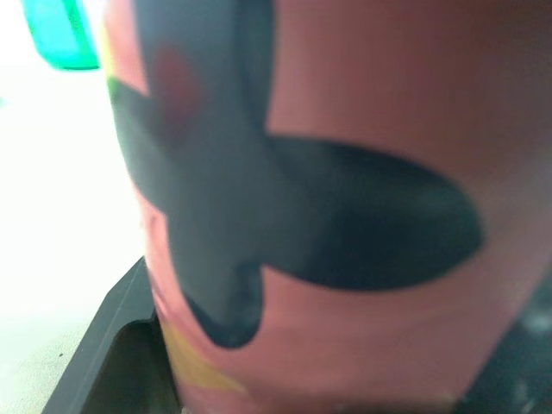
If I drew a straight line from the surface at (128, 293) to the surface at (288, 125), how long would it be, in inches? About 1.9 in.
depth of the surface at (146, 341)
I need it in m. About 0.064 m.
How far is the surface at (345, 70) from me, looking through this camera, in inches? About 1.5 in.
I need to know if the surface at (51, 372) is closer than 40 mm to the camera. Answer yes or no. No.
